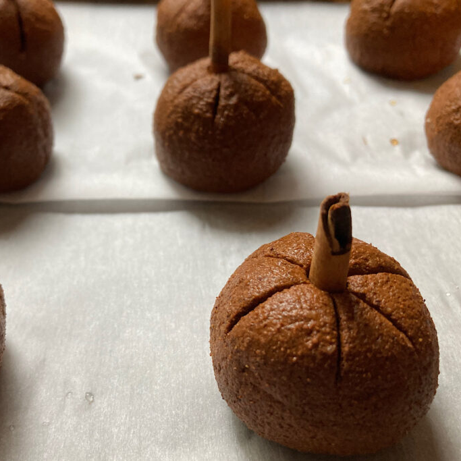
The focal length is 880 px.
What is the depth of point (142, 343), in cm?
19.4
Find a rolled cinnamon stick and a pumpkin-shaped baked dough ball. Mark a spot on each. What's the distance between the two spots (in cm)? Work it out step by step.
Rolled cinnamon stick: at (332, 245), depth ≈ 15.0 cm
Pumpkin-shaped baked dough ball: at (324, 342), depth ≈ 15.4 cm
Difference in the image plane ≈ 1.7 cm
Depth difference = 15.4 - 15.0 = 0.4 cm
Straight-line distance = √(difference in the image plane² + depth difference²) = √(1.7² + 0.4²) = 1.7 cm
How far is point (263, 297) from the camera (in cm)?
16.5
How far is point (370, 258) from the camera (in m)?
0.167
